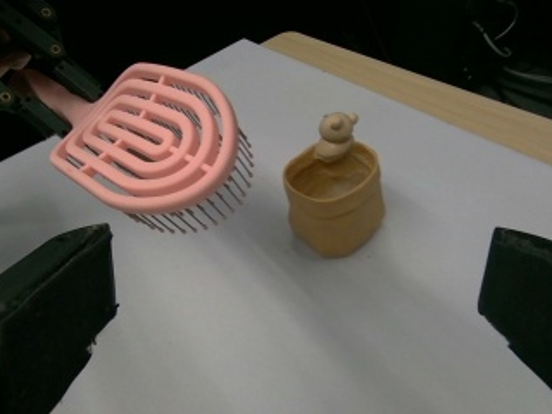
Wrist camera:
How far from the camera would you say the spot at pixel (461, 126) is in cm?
45.6
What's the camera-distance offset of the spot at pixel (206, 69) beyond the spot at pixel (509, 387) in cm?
35.8
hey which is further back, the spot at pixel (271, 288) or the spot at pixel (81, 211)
spot at pixel (81, 211)
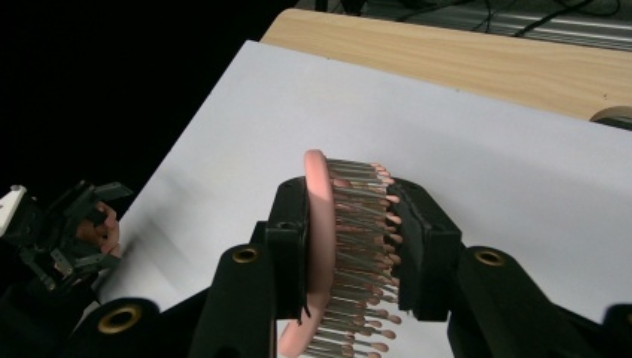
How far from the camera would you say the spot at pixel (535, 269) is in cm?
27.2
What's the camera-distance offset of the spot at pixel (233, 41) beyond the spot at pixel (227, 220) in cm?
81.3
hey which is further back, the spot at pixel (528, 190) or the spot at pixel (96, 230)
spot at pixel (96, 230)
